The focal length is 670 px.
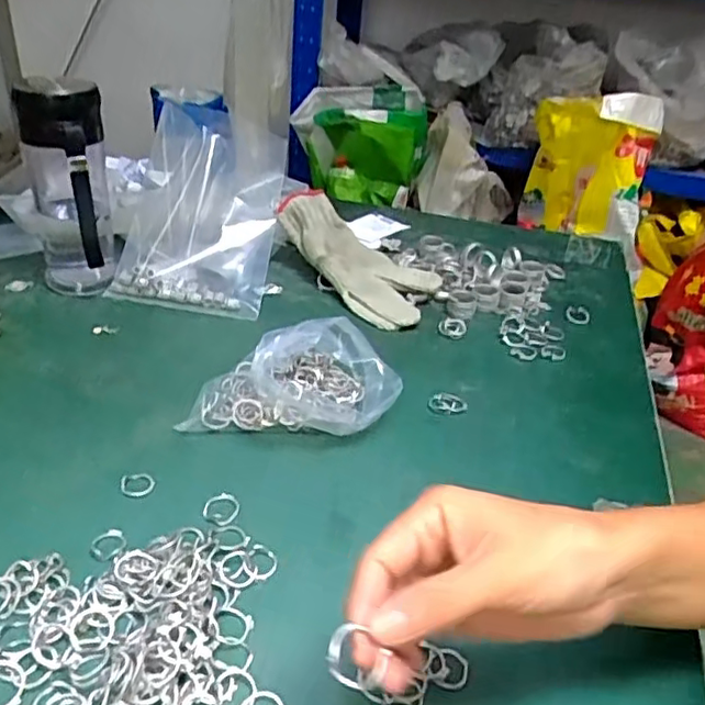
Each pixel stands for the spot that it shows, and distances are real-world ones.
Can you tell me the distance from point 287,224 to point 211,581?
406 mm

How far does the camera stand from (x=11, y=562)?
14.68 inches

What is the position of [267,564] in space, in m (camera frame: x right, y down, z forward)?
(-0.049, 0.123, 0.387)

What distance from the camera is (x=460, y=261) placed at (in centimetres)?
70.5

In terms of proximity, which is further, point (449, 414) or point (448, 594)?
point (449, 414)

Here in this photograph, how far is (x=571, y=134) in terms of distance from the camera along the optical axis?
1459mm

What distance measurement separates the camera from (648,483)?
0.47 metres

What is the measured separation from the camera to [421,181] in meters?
1.69

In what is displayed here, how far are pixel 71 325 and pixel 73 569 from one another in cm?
26.1

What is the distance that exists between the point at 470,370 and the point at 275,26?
1.372 feet

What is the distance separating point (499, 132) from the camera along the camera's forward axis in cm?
171.8

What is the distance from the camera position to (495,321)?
636mm

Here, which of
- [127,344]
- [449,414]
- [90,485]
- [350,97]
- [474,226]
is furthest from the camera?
[350,97]

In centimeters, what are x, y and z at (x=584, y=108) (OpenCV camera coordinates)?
(49.4, -52.0, 142.6)

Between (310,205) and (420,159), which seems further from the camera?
(420,159)

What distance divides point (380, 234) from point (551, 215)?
42.29 inches

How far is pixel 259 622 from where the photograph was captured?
0.36 meters

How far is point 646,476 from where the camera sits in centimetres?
47.7

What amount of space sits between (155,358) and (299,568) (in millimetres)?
243

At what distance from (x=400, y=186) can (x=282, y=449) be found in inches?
49.39

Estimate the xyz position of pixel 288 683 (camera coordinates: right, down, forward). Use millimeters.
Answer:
(-32, 163, 329)

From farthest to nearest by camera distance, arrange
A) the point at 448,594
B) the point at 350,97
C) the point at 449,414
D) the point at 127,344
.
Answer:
the point at 350,97 → the point at 127,344 → the point at 449,414 → the point at 448,594

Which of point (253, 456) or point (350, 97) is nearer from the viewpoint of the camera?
point (253, 456)
